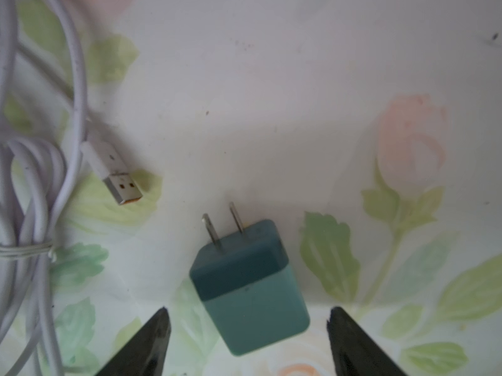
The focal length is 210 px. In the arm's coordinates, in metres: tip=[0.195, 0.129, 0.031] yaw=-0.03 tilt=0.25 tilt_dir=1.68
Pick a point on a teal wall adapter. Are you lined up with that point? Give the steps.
Teal wall adapter: at (248, 287)
Where the gripper would land: (251, 316)
Offset right in the picture ≈ -0.002 m
Offset up in the picture ≈ 0.014 m
Picture right, in the arm's axes = (cos(yaw), sin(yaw)) = (cos(-0.03), sin(-0.03)) = (1.000, -0.030)
Picture up, in the arm's axes = (-sin(yaw), cos(yaw)) = (0.030, 1.000)
Move = offset right × picture right + offset up × picture up = -0.002 × (1.000, -0.030) + 0.014 × (0.030, 1.000) = (-0.002, 0.014) m
Goal = tip + move = (0.195, 0.129) + (-0.002, 0.014) = (0.193, 0.143) m
Length of the move = √((-0.002)² + 0.014²) = 0.014 m
Lined up (within 0.02 m)? 0.014 < 0.02, so yes
